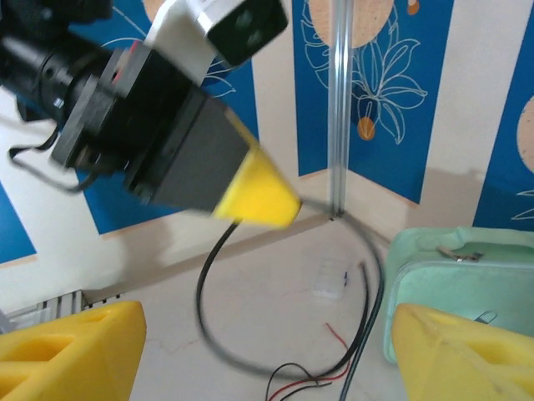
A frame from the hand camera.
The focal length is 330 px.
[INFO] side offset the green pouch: right: 28.7 centimetres
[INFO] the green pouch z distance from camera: 42.7 centimetres
